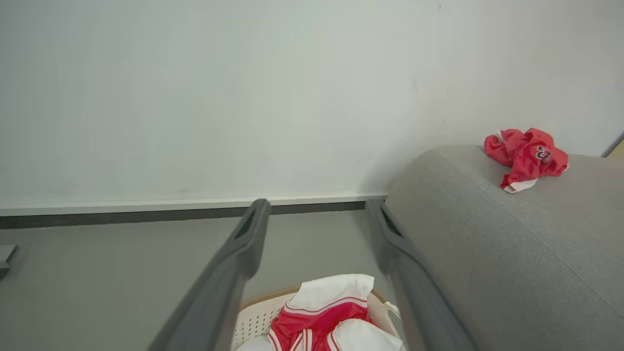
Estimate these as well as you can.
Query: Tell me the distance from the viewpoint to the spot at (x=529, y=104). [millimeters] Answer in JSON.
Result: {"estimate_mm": 763}
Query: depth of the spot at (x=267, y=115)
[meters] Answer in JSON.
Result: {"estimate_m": 0.541}
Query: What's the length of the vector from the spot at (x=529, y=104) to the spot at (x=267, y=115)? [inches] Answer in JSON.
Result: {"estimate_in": 33.9}
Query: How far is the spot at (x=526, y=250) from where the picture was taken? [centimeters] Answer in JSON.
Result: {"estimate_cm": 37.7}
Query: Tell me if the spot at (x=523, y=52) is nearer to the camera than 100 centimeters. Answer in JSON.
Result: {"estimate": true}
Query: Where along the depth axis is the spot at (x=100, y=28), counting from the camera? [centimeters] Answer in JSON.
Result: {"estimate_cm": 36.6}
